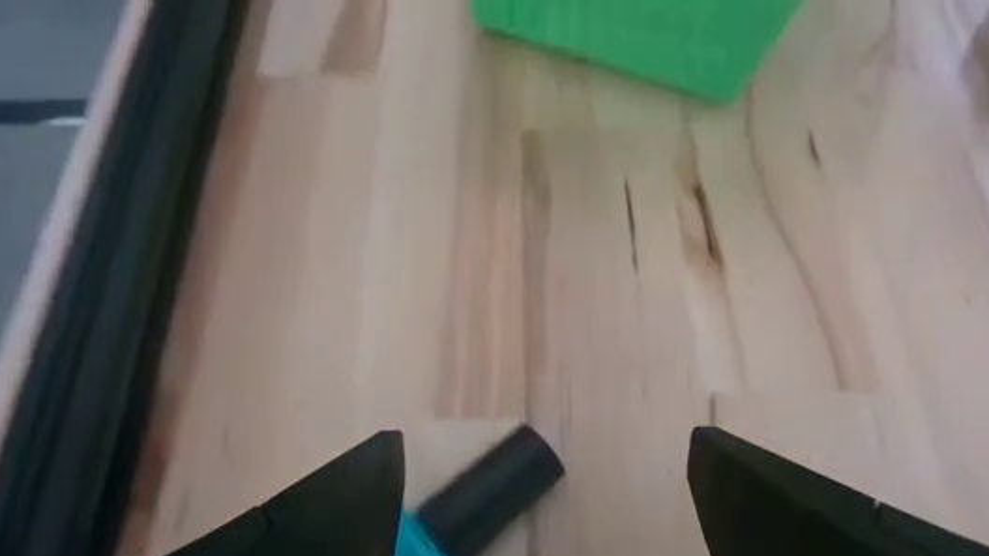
Is it true that advancing the gripper 4 cm would make its fingertips overshoot the dark cap near 495,482? Yes or no? Yes.
Say whether the dark cap near 495,482 is within 1.1 cm of the line the gripper points along. Yes or no? No.
